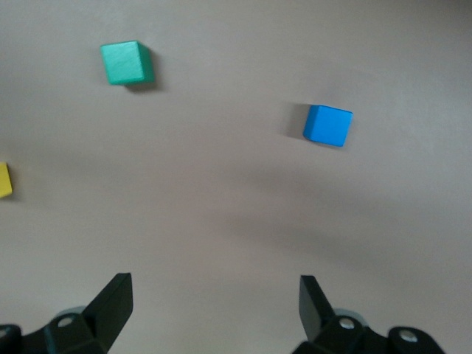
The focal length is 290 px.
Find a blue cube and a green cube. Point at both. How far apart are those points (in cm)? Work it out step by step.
Blue cube: at (328, 123), depth ≈ 39.4 cm
Green cube: at (127, 59), depth ≈ 36.8 cm
Gap across the image ≈ 28.0 cm
Depth gap = 39.4 - 36.8 = 2.6 cm
Distance = √(gap across the image² + depth gap²) = √(28.0² + 2.6²) = 28.1 cm
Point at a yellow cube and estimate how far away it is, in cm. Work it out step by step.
Position in the image: (5, 184)
Opposite edges: (6, 163), (6, 195)
Size in pixels = 195 - 163 = 32 px
Real size ≈ 5.2 cm
Distance = focal length · real size / size in pixels = 290 · 5.2 / 32 = 47.1 cm
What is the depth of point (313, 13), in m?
0.399
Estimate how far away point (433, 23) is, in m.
0.403
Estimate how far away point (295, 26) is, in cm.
40.4
